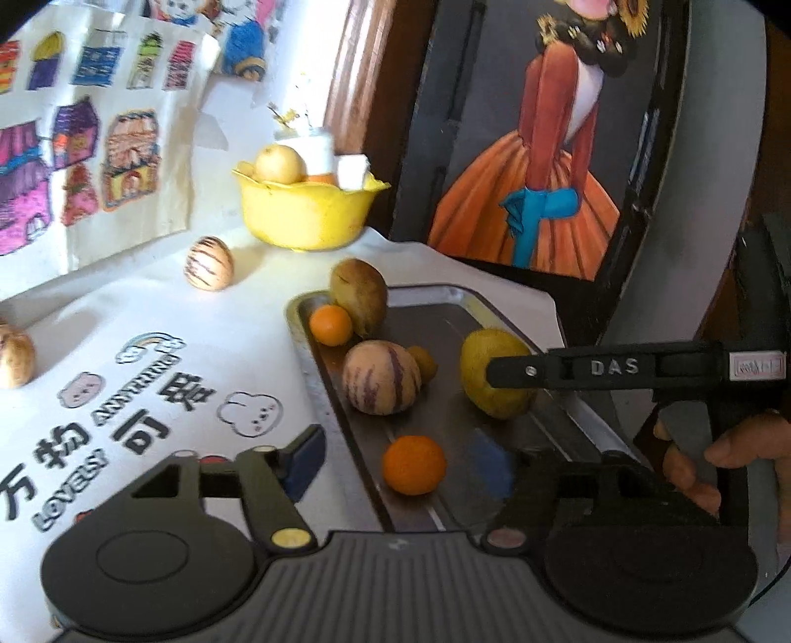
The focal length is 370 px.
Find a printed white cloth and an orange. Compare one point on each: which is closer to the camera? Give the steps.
Printed white cloth: pixel (148, 376), depth ≈ 21.7 cm
Orange: pixel (414, 465), depth ≈ 18.0 cm
Compare the depths: 18.0 < 21.7
Closer to the camera: orange
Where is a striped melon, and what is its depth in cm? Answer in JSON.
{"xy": [208, 262], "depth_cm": 31.0}
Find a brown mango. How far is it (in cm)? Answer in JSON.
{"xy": [359, 294], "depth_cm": 30.1}
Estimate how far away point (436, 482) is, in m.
0.183
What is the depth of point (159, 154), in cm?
30.6
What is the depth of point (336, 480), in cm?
18.9
